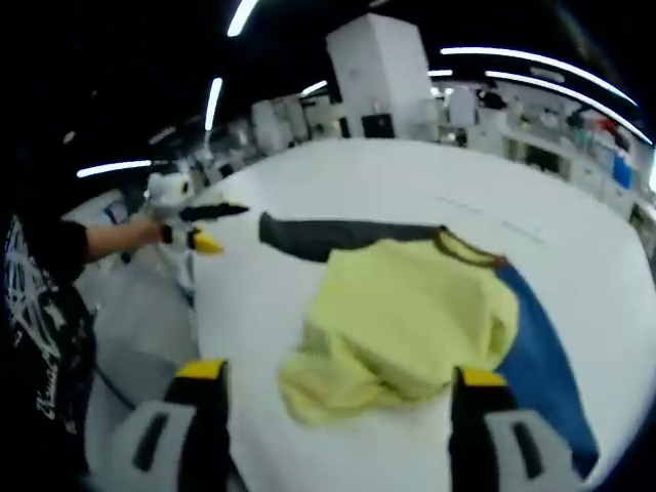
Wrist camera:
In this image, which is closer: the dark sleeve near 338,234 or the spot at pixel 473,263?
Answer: The spot at pixel 473,263.
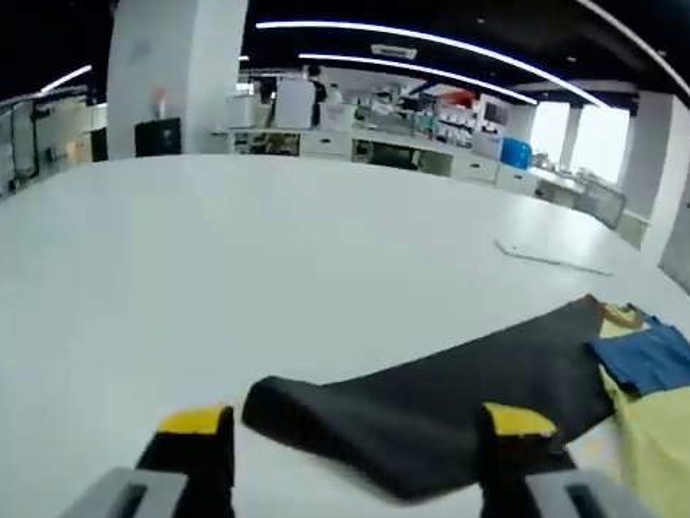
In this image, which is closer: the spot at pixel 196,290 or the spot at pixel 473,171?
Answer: The spot at pixel 196,290.
